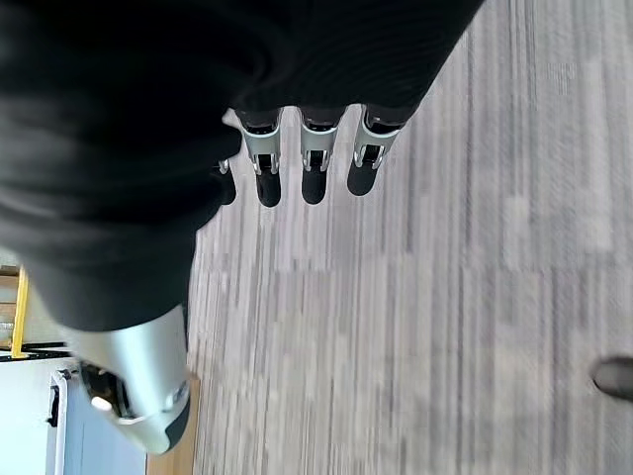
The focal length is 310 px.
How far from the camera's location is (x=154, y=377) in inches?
2.57

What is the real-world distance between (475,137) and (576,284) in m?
0.223

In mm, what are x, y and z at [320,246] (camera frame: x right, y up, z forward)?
(39, 12, 637)

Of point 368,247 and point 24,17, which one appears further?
point 368,247

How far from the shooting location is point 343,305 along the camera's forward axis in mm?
588

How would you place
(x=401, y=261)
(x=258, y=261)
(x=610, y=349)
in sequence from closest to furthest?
(x=610, y=349) < (x=401, y=261) < (x=258, y=261)

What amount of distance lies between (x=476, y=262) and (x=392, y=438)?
0.310 meters

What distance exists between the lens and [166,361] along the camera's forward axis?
6.6 cm

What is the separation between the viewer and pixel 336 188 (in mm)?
611

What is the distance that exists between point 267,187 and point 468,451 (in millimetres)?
455

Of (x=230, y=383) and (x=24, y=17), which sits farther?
(x=230, y=383)

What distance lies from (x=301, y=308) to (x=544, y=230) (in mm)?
444

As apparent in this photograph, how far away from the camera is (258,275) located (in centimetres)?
79.8

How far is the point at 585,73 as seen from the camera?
0.352 meters

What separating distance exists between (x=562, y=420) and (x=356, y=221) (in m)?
0.386

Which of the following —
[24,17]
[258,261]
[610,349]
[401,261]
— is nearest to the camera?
[24,17]

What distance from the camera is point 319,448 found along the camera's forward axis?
0.619 meters

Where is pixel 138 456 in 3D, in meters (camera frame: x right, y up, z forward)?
(-0.481, -0.601, 0.923)

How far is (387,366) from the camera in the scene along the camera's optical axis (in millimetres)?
516

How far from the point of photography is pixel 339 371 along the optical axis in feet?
1.935

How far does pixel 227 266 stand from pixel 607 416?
2.643ft

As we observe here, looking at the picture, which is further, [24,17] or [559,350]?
[559,350]

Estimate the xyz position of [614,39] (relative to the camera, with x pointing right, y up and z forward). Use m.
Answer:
(0.344, 0.235, 0.332)
